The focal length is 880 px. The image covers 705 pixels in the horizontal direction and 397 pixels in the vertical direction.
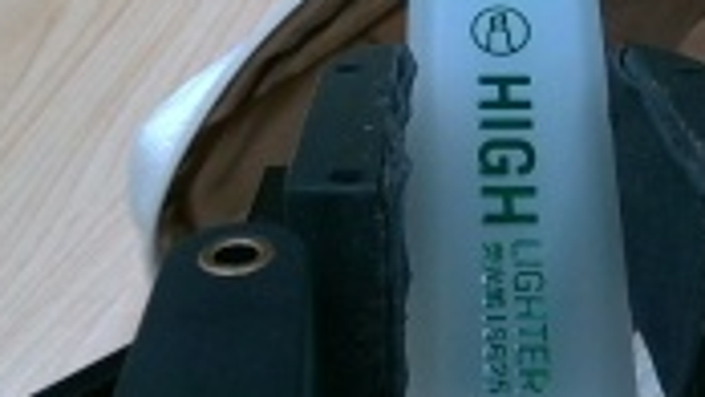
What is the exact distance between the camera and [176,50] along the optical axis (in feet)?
1.013

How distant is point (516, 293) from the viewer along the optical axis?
0.285 feet

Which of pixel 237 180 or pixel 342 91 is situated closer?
pixel 342 91

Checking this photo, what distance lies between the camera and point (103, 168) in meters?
0.290

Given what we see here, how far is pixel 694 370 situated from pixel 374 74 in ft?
0.148

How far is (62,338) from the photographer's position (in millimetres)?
264

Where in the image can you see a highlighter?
(516, 184)

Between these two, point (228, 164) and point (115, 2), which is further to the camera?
point (115, 2)

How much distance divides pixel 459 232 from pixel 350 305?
0.051 ft

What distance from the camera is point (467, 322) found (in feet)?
0.283

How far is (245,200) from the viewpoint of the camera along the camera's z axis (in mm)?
194

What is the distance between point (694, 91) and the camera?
0.089 m

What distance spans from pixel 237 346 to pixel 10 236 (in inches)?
9.33

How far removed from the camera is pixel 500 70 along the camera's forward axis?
98 mm

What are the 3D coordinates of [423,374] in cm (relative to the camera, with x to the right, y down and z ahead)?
(0.7, 1.7, 8.5)

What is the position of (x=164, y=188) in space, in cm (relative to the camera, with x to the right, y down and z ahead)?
(-3.5, -0.2, 17.0)

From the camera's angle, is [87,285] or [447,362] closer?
[447,362]
